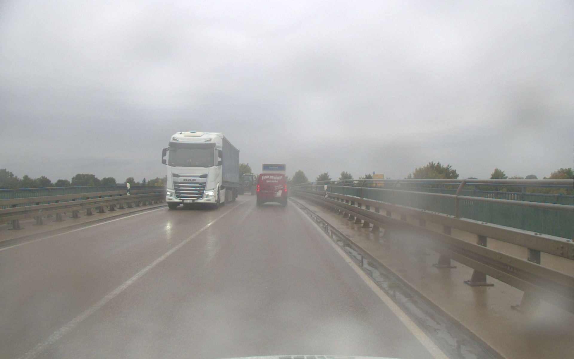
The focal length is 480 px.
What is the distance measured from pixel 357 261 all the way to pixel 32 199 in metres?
10.2

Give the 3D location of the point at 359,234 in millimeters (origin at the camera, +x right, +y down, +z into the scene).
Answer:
(1740, 1417, 12412)

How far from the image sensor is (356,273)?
777 centimetres

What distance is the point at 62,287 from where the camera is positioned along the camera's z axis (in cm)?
644

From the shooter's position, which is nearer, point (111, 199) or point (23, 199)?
point (23, 199)

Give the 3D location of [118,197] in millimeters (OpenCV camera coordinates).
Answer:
(-7591, 889, 21185)

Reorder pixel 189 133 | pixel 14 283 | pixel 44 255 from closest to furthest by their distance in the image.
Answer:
pixel 14 283 < pixel 44 255 < pixel 189 133

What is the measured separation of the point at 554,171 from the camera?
7570 cm

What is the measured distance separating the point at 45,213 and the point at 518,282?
13.2m

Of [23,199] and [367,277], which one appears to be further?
[23,199]

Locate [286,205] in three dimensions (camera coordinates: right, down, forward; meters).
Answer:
(-0.29, 1.59, 27.88)

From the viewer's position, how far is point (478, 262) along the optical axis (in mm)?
6141

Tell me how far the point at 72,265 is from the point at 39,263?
749 mm

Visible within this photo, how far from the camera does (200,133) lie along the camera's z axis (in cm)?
2529

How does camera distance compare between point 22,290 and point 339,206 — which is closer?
point 22,290

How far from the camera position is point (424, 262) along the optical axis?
27.2 ft

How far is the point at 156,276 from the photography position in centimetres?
736

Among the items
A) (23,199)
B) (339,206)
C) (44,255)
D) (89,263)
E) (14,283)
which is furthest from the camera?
(339,206)

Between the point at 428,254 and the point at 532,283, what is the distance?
4.27 meters

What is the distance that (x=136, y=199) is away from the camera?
23883 mm

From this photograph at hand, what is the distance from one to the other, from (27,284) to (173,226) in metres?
8.23

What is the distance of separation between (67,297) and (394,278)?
4.50 meters

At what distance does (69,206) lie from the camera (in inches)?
635
